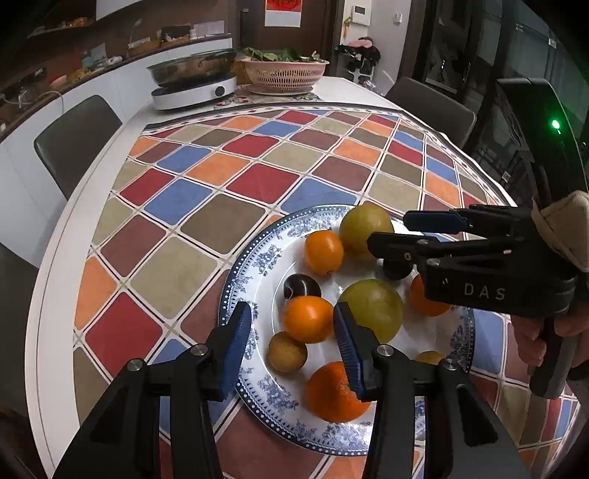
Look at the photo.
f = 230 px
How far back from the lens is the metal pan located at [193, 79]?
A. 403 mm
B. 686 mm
A.
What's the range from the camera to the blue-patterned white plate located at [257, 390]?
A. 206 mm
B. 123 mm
B.
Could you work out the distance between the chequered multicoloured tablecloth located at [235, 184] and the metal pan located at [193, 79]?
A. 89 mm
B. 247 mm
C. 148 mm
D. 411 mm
D.
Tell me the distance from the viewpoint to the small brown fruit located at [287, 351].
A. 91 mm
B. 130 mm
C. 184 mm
B.
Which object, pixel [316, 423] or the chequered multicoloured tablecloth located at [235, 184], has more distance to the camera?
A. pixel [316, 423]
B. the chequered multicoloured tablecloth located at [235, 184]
B.
